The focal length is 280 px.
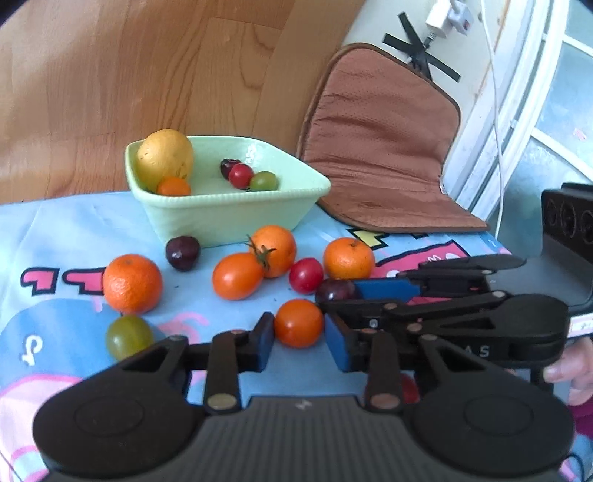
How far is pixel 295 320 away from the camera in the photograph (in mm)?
146

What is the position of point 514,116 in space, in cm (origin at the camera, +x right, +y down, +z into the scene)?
(47.1, -31.0, 42.3)

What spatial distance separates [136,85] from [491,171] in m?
0.679

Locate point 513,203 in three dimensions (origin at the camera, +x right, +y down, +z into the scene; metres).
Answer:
(0.465, -0.115, 0.477)

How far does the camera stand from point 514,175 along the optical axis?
45.7 cm

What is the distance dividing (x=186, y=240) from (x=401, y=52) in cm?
41.2

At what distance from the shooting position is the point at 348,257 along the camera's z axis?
0.662 ft

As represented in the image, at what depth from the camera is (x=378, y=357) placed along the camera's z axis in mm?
85

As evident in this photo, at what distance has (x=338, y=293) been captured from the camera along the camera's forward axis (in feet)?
0.575

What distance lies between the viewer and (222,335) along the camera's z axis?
0.334ft

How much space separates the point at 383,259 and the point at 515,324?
0.171 metres

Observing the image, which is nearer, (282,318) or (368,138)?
(282,318)

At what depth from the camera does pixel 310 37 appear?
0.845ft

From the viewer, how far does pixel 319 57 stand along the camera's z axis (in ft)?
0.942

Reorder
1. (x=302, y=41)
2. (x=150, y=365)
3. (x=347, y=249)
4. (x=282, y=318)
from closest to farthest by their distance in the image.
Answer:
(x=150, y=365)
(x=282, y=318)
(x=347, y=249)
(x=302, y=41)

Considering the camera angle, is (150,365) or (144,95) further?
(144,95)

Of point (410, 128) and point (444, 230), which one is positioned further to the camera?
point (410, 128)

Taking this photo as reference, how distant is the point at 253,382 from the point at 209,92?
0.300 meters

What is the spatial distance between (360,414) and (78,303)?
0.171m

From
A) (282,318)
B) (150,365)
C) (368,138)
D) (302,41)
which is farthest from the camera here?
(368,138)

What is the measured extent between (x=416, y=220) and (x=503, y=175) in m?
0.345

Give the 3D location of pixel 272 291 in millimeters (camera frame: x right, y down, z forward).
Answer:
(-22, 25, 189)

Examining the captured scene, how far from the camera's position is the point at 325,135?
0.362 metres
